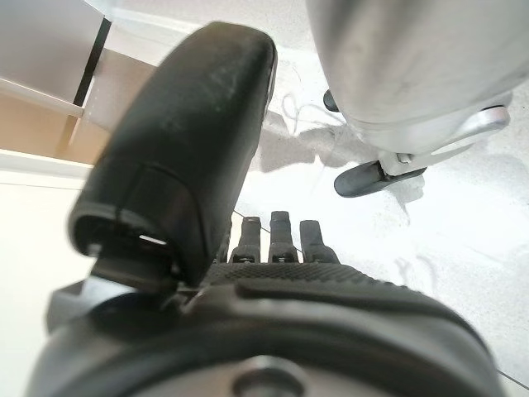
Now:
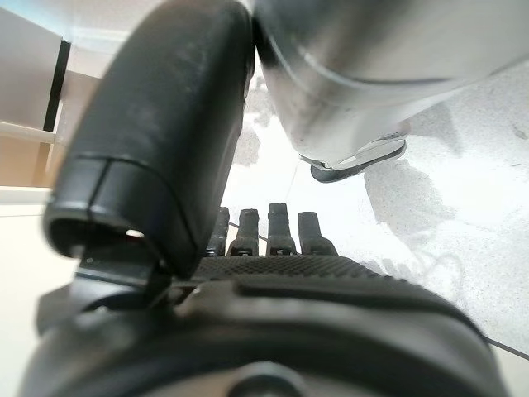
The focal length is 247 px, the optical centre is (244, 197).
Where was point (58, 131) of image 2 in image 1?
[87, 105]
